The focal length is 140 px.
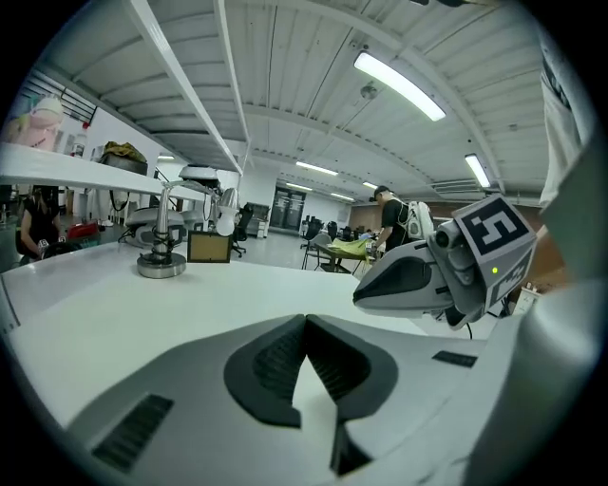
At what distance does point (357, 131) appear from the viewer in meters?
2.26

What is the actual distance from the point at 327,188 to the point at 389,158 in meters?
2.06

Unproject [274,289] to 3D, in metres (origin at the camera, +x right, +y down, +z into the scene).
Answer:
(-0.078, 0.142, 0.387)

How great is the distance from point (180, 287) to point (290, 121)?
287.1 cm

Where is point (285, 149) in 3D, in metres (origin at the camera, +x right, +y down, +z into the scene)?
(-0.452, -2.502, 3.572)

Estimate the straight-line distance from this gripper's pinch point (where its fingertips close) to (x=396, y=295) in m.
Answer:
0.09

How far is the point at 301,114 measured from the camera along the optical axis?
2100 mm

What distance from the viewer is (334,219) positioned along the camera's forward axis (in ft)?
15.61

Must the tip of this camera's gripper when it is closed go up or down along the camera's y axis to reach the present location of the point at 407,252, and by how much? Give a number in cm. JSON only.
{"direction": "up", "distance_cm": 3.7}

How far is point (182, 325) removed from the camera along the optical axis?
0.593 ft

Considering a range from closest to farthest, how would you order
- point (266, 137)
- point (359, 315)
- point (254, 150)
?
point (359, 315) → point (266, 137) → point (254, 150)

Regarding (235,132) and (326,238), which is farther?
(326,238)

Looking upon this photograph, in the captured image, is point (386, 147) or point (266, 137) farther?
point (266, 137)

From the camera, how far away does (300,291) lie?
0.41 meters

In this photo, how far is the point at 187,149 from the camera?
920 mm

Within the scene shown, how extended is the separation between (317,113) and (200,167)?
7.451 ft

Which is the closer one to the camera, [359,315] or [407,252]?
[407,252]

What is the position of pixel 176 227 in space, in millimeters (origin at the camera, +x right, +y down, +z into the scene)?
(-843, -83, 781)

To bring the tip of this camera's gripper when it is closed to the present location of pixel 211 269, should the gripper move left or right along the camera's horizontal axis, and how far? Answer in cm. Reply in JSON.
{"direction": "left", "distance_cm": 30.1}

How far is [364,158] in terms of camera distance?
10.531 feet

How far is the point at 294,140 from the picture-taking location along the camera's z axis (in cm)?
303.3

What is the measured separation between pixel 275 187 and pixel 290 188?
0.45 m

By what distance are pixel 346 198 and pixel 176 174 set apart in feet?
17.46

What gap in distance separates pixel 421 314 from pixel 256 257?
3093 millimetres

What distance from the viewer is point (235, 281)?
1.254ft

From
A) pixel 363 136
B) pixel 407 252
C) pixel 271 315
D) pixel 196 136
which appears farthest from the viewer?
pixel 363 136

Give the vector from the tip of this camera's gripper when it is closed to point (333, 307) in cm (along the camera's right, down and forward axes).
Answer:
(7.6, 12.4, 24.1)
